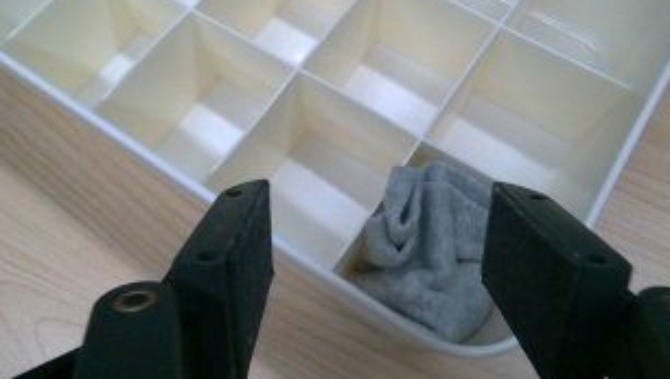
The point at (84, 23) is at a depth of 23.4 cm.
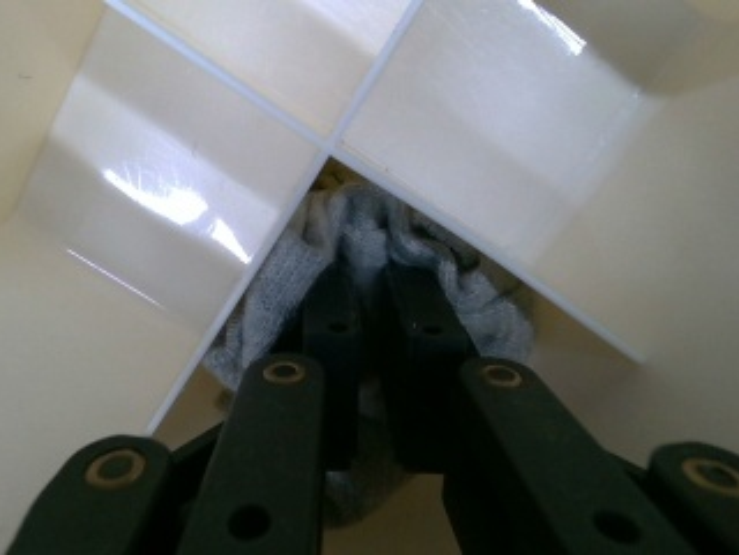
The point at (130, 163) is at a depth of 11.3 cm.
